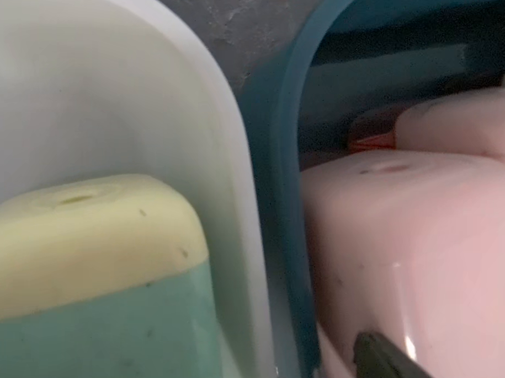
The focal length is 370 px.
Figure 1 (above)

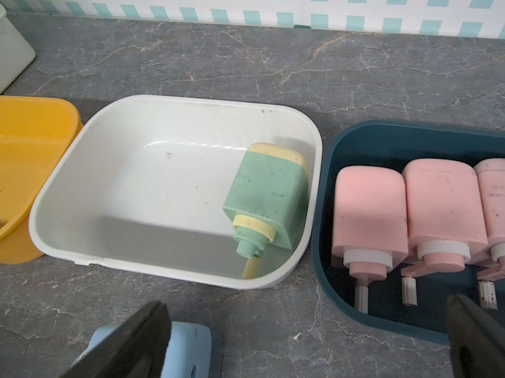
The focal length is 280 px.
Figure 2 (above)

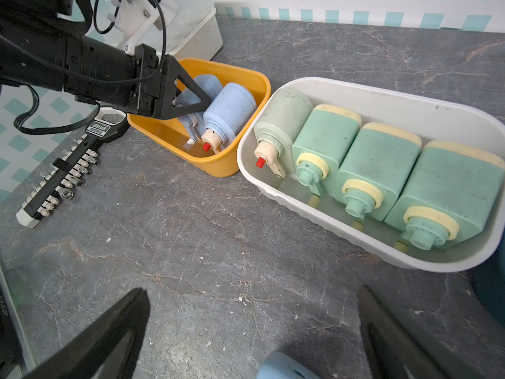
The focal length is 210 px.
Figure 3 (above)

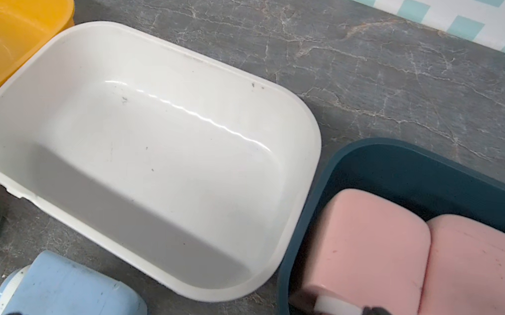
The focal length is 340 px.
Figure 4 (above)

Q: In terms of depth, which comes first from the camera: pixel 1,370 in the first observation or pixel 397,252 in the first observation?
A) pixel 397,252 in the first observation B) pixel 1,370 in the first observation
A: B
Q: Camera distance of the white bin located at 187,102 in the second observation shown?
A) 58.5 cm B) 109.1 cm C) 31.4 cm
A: C
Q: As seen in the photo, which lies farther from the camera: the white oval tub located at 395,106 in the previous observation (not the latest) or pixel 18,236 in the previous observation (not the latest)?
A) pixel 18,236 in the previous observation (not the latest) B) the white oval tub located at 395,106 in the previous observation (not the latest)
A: A
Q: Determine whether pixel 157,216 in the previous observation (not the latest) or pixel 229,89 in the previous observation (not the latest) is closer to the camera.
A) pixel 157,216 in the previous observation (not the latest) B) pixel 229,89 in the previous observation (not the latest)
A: B
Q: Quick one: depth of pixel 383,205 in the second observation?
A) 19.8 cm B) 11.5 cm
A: A
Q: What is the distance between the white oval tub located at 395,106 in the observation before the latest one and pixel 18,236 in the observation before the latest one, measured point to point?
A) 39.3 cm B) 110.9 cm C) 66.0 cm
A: C
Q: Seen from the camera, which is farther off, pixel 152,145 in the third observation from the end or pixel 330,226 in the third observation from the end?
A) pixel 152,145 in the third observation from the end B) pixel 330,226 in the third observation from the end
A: A
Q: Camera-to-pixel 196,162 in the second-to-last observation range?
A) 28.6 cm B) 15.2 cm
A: A
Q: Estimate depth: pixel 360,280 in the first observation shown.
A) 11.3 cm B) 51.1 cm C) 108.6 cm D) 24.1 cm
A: A
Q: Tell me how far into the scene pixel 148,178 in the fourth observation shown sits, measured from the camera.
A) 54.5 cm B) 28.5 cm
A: B
